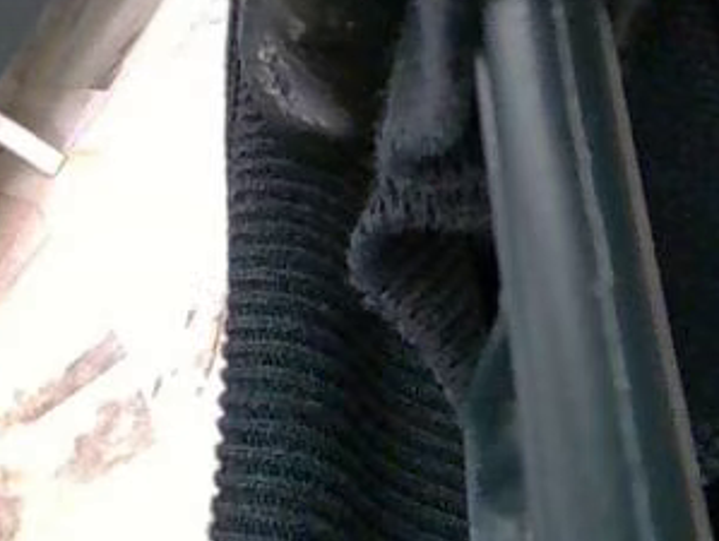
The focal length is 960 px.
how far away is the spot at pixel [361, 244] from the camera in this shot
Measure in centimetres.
7.3 cm
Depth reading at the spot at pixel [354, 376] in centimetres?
8.6 cm
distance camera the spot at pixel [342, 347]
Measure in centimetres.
8.6 cm
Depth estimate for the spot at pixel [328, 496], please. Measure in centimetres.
8.3 cm
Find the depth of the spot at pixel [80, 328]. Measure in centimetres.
135.0 cm
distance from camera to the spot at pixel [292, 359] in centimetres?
8.5 cm
